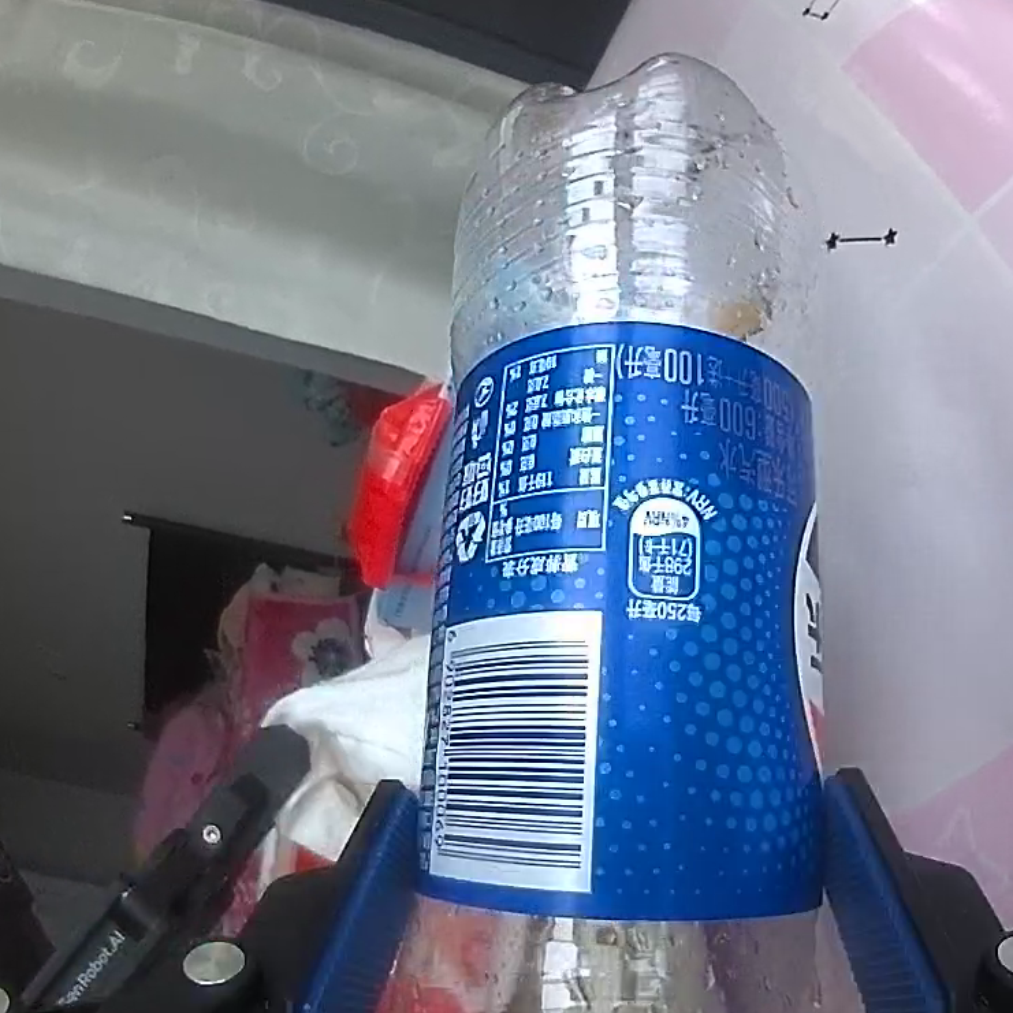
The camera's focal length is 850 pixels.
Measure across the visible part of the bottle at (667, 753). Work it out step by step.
Real size ~ 5.2 cm
Endpoints: (426, 762), (815, 749)
Apparent size = sqrt((815 - 426)**2 + (762 - 749)**2) = 389 px
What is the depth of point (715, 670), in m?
0.10
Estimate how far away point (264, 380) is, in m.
1.89
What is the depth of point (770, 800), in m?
0.10
